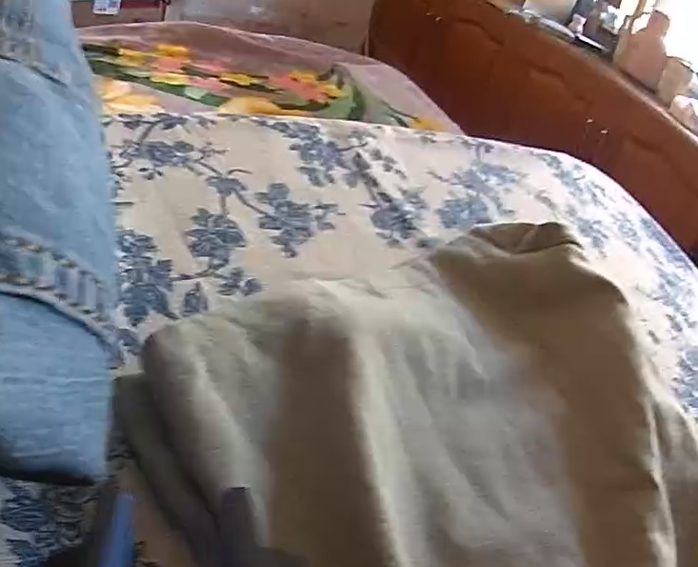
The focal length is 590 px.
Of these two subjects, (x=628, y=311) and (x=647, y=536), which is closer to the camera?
(x=647, y=536)

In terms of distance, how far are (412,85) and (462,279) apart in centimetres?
129.6

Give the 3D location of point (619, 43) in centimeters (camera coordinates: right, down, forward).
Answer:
(91.4, -76.8, 164.7)

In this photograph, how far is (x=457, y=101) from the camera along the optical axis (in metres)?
1.893

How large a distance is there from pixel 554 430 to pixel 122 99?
92.1 cm

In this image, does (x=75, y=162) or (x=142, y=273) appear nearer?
(x=75, y=162)

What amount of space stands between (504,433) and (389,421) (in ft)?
0.149

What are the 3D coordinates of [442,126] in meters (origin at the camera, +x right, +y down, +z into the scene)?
(0.219, -0.344, 1.270)

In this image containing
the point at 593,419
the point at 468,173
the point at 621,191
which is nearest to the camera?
the point at 593,419

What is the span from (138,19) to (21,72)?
5.677ft

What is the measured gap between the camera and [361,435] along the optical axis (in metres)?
0.151

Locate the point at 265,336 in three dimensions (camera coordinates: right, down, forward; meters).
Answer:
(-0.024, 0.016, 0.170)

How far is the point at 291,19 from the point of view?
2.009m

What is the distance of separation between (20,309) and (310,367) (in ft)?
0.333

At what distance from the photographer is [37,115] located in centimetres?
10.5

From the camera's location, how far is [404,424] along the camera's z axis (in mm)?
170

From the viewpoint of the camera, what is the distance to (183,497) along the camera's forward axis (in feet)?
0.457

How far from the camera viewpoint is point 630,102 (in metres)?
1.376

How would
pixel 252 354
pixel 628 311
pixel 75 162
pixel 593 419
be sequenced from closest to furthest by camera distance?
pixel 75 162 → pixel 252 354 → pixel 593 419 → pixel 628 311

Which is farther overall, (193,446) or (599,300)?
(599,300)

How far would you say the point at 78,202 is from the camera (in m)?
0.102

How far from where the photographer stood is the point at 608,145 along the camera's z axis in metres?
1.451

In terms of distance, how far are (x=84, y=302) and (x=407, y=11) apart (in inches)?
86.17
